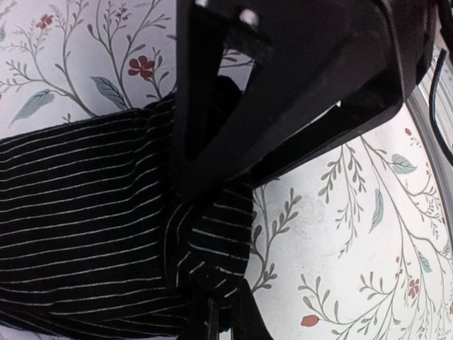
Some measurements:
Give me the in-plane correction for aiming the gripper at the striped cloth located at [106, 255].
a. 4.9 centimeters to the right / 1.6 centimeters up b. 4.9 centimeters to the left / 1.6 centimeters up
b

